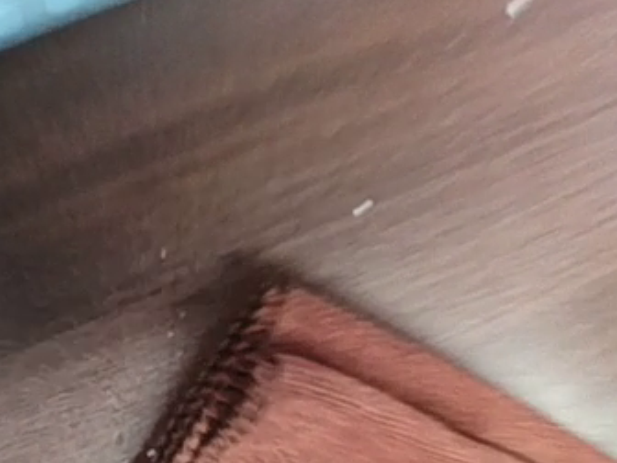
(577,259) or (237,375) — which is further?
(577,259)

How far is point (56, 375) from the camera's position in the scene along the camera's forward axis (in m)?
0.14

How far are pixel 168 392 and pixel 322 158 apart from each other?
0.231ft

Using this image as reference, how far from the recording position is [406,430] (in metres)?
0.16

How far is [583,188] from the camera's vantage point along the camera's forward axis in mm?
172

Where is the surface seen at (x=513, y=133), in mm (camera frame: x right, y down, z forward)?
(58, -27, 166)

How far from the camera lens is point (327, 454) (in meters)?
0.16

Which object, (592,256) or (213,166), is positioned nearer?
(213,166)

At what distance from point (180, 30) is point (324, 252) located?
0.07 meters

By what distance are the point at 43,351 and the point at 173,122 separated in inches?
2.59

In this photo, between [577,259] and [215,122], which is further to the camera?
[577,259]

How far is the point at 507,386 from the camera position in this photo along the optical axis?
16.8 cm

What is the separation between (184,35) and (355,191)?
59 millimetres

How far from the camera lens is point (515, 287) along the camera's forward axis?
6.59 inches

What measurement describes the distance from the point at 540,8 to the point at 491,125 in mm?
42

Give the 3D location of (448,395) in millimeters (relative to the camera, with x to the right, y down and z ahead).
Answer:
(39, 45, 164)

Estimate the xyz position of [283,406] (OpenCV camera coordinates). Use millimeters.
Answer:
(-6, 45, 154)

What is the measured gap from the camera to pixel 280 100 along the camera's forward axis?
0.500 feet

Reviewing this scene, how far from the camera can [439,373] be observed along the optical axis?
0.536ft

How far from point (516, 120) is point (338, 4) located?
0.06 meters

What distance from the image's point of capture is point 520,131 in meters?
0.17
